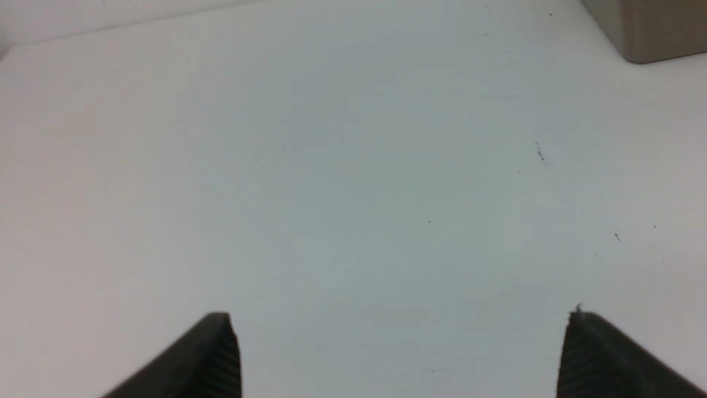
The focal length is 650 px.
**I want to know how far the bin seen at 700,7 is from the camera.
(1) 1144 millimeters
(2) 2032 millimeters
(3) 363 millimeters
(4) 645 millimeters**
(3)

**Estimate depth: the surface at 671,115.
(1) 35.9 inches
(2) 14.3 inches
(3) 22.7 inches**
(2)

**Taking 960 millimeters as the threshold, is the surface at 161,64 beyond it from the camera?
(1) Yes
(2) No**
(2)

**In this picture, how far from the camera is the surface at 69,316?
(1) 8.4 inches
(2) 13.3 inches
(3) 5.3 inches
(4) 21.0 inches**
(2)

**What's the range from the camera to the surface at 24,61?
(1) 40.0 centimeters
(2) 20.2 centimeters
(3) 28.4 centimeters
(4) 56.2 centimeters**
(4)

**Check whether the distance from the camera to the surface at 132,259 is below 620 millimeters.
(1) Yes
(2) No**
(1)

